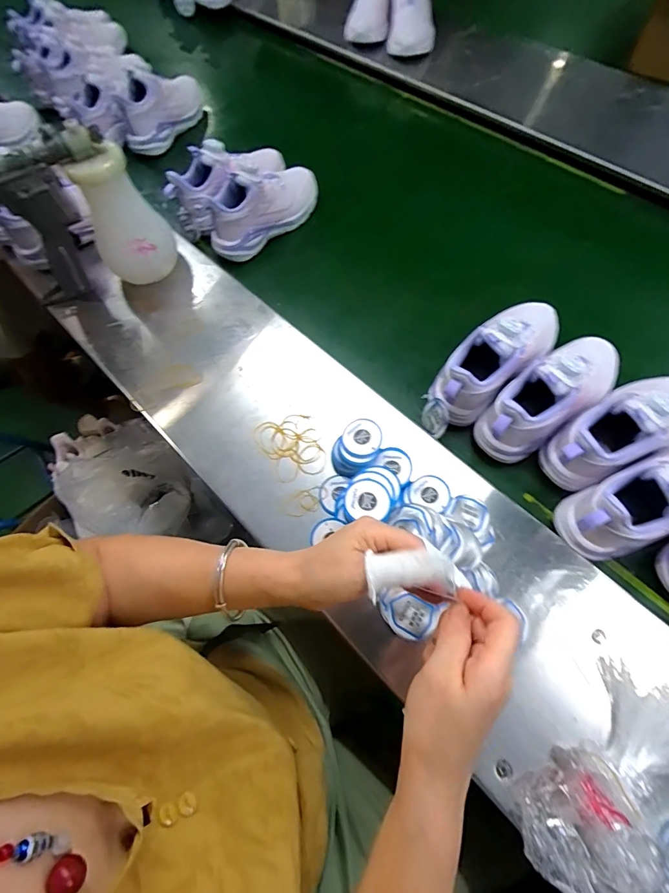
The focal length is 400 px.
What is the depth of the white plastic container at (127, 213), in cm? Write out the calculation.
Opposite edges: (85, 159), (161, 281)
True size parallel to the image plane ≈ 20.2 cm
Apparent size = √((161 − 85)² + (281 − 159)²) = 144 px
Depth = focal length × true size ÷ apparent size = 400 × 20.2 ÷ 144 = 56.1 cm
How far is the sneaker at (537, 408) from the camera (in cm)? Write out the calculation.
Opposite edges: (481, 449), (613, 346)
True size parallel to the image plane ≈ 20.2 cm
Apparent size = √((613 − 481)² + (449 − 346)²) = 167 px
Depth = focal length × true size ÷ apparent size = 400 × 20.2 ÷ 167 = 48.4 cm
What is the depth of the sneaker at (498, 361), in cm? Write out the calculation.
Opposite edges: (423, 424), (549, 305)
True size parallel to the image plane ≈ 22.3 cm
Apparent size = √((549 − 423)² + (424 − 305)²) = 173 px
Depth = focal length × true size ÷ apparent size = 400 × 22.3 ÷ 173 = 51.6 cm
